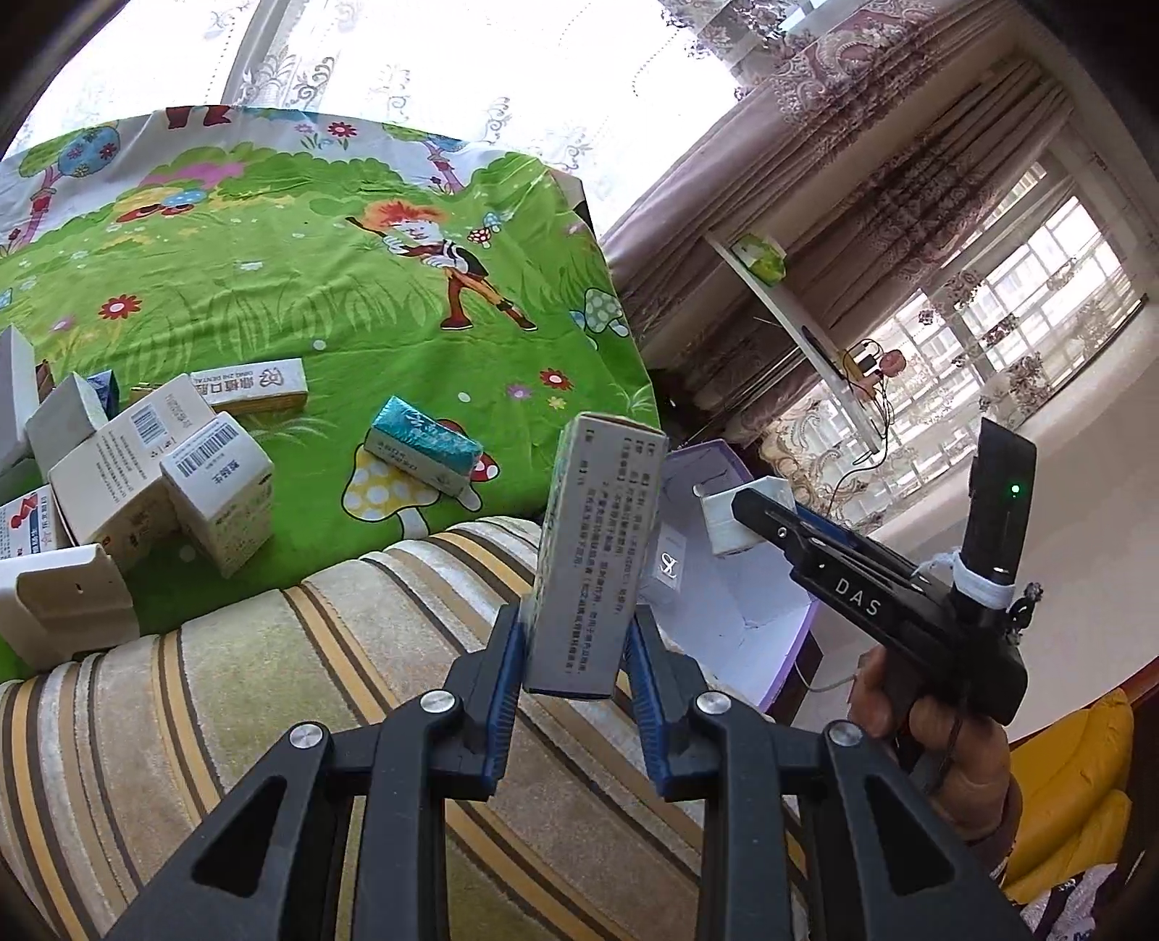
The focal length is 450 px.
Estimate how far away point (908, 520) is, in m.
1.332
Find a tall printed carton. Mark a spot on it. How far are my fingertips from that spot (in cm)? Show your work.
Where the fingertips would meet: pixel (570, 616), depth ~ 13.1 cm
Tall printed carton: pixel (591, 550), depth ~ 10.6 cm
Forward = object depth - fingertip depth = 10.6 - 13.1 = -2.5 cm
Right of the fingertips ~ 0.5 cm
Down from the fingertips ~ -2.3 cm
Distance = sqrt(forward**2 + right**2 + down**2) = sqrt((-2.5)**2 + 0.5**2 + (-2.3)**2) = 3.4 cm
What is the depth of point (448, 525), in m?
0.272
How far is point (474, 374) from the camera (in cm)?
35.4
